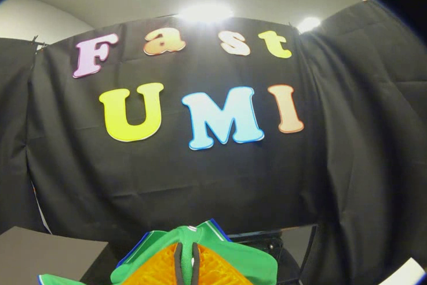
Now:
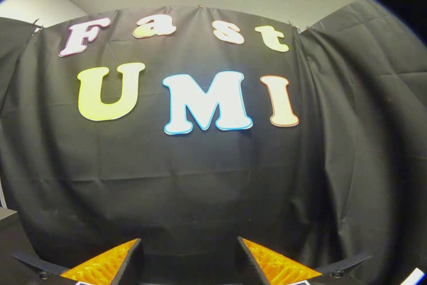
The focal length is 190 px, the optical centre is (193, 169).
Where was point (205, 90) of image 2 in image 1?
[221, 107]
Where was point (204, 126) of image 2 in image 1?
[223, 141]
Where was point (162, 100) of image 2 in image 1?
[183, 118]
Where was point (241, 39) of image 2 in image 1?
[247, 50]
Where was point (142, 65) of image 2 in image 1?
[160, 85]
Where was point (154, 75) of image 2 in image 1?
[172, 94]
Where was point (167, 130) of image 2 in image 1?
[191, 146]
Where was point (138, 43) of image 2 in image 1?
[152, 61]
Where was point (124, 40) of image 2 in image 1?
[137, 58]
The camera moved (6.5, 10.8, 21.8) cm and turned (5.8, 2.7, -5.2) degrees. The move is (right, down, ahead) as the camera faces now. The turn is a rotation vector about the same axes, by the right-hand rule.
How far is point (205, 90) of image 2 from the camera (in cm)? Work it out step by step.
Same point in image 1: (221, 107)
Lens distortion: too large to triangulate
Depth ~ 67.3 cm
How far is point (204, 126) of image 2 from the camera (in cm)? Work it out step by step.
Same point in image 1: (223, 141)
Lens distortion: too large to triangulate
Depth ~ 67.0 cm
